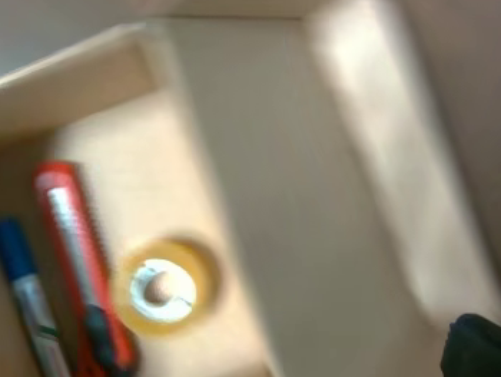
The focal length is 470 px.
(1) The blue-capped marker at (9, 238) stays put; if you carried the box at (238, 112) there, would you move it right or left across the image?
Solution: Left.
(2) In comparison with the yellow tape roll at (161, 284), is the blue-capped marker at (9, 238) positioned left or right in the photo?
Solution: Left.
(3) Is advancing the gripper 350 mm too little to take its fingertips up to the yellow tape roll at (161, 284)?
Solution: No.
